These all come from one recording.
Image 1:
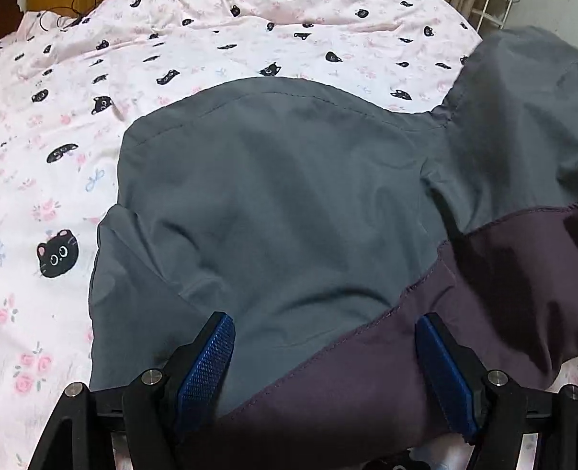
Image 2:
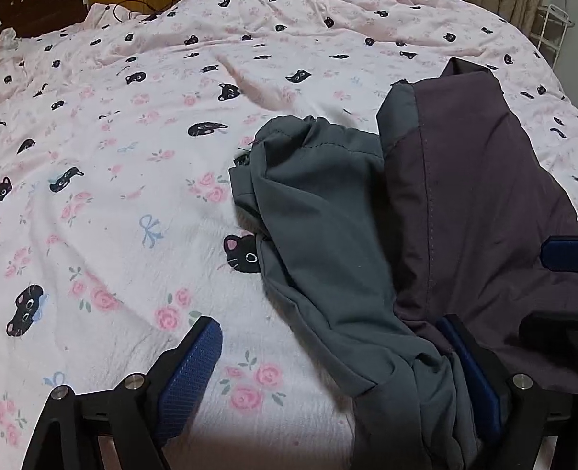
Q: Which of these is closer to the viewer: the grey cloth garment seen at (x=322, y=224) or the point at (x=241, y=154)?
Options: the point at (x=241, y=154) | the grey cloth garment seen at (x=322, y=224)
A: the grey cloth garment seen at (x=322, y=224)
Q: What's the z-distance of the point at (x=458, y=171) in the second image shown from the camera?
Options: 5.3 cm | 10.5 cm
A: 10.5 cm
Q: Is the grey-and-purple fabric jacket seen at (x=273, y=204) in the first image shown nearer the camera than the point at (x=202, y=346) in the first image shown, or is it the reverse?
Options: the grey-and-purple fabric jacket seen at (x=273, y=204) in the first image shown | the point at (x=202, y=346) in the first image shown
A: the point at (x=202, y=346) in the first image shown
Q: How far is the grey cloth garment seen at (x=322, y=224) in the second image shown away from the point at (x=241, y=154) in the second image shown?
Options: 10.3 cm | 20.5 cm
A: 10.3 cm
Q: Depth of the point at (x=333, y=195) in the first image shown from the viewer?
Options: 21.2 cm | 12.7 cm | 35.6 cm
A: 12.7 cm
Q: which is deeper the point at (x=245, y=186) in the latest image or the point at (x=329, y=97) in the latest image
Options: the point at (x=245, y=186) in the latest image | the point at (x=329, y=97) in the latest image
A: the point at (x=329, y=97) in the latest image
